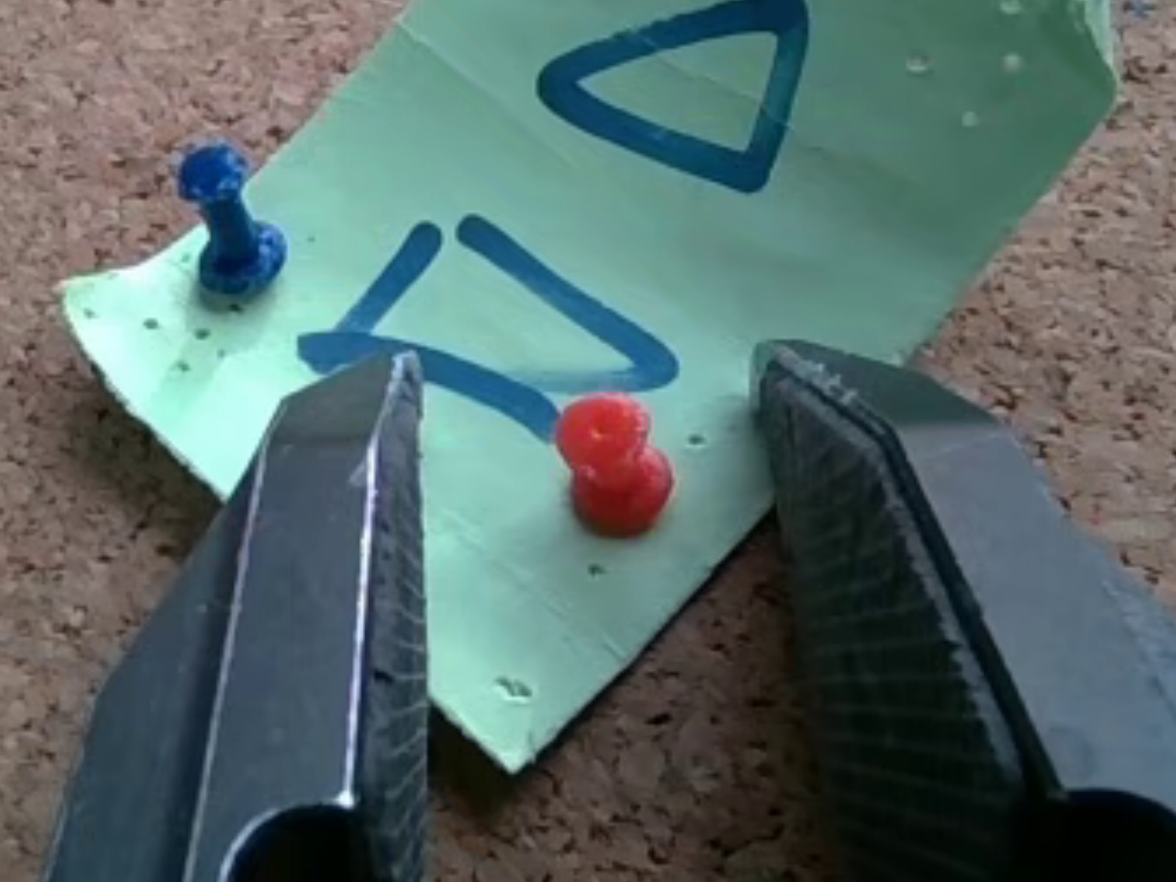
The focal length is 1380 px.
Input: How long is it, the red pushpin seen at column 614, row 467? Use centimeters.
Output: 1.1 cm.
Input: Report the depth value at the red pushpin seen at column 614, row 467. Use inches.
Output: 3.9 in.
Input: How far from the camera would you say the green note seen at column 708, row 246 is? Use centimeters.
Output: 10.9 cm.
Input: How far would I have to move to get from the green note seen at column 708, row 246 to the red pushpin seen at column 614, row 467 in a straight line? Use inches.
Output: 0.8 in.
